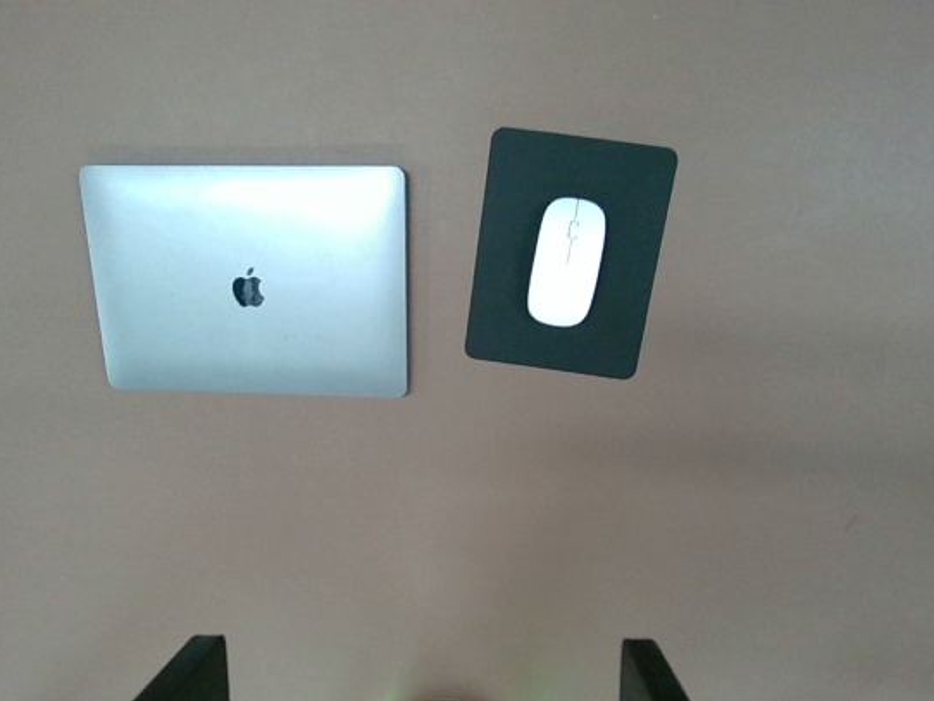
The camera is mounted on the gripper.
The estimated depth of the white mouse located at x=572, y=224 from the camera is 58.4cm.
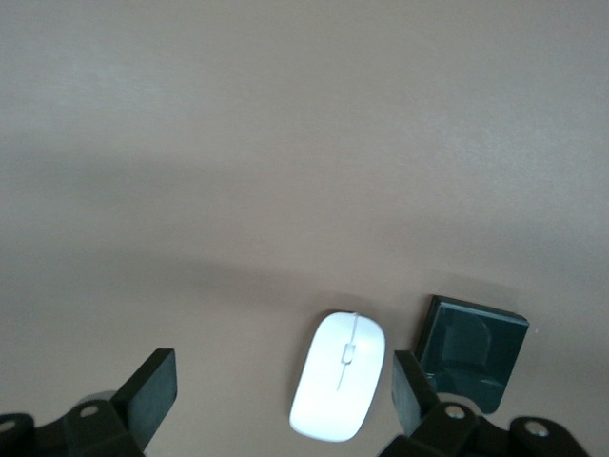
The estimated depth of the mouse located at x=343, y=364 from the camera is 27.8cm.
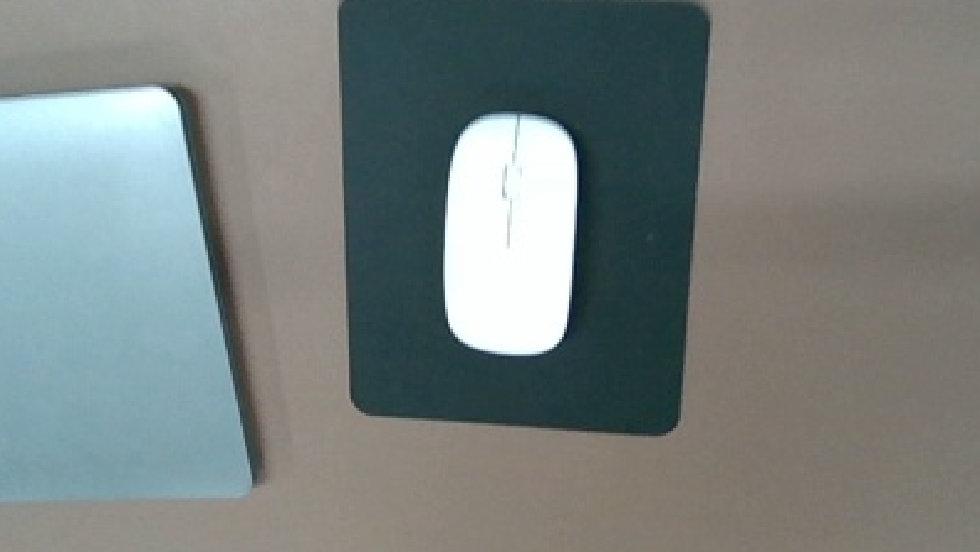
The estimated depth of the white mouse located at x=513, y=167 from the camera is 42.0cm.
